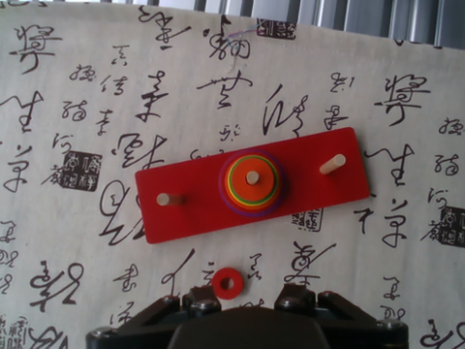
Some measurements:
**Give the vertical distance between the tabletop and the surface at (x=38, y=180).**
0.0 in.

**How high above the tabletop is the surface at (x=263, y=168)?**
2.2 in.

